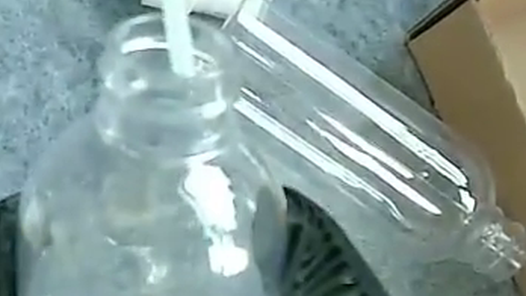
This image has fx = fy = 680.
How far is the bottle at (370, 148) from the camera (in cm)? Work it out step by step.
True size ≈ 4.1 cm
Edge pixels: (334, 200), (407, 97)
Size in pixels = √((407 − 334)² + (200 − 97)²) = 126 px
Depth = focal length × true size / size in pixels = 680 × 4.1 / 126 = 22.1 cm
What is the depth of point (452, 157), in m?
0.20
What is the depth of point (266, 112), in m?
0.23
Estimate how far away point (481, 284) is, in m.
0.22
